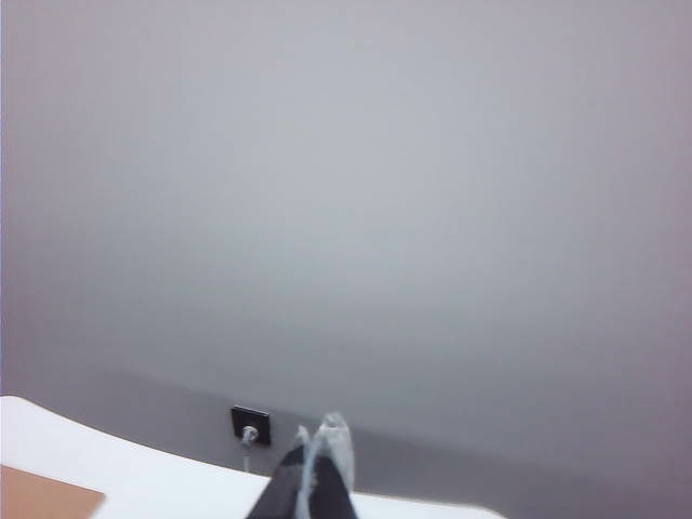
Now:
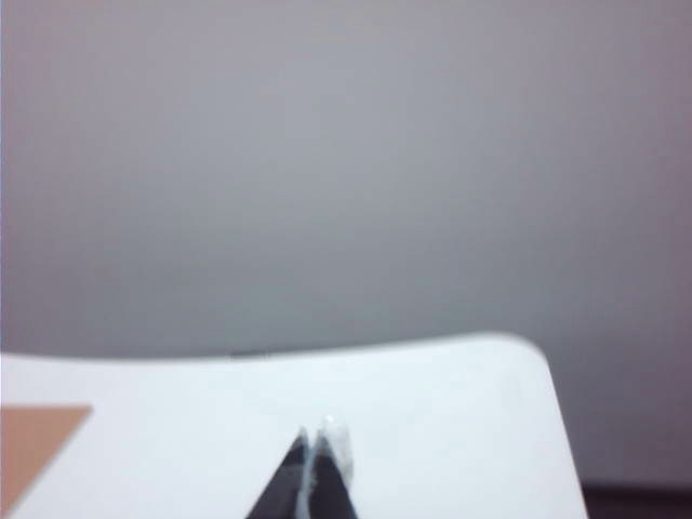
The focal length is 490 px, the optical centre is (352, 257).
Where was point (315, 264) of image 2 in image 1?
[331, 349]
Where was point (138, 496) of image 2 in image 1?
out of view
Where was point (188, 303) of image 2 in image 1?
[204, 352]
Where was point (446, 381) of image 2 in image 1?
out of view
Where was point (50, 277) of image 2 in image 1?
[81, 298]
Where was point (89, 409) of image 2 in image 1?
[103, 497]
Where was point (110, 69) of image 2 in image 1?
[182, 140]
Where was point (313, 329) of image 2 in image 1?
[316, 404]
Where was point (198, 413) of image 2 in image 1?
out of view
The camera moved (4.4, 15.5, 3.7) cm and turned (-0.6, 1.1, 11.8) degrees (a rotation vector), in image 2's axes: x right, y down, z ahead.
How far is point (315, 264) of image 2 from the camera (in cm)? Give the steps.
Same point in image 1: (331, 349)
Lens distortion: small
Corrected for the turn = (331, 349) rotated by (0.6, -1.1, -11.8) degrees = (340, 347)
Disparity in y = 347 - 264 = 83 px
Pixels from centre = 347 - 257 = 90 px
Depth = (focal length * move down - pixels from centre * move ahead) / disparity = (490 * 15.5 - 90 * 3.7) / 83 = (7595 - 333) / 83 = 7262 / 83 = 87.5 cm
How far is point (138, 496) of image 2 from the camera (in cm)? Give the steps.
Same point in image 1: out of view, so can't triangulate
Depth by eye ~ 39.6 cm
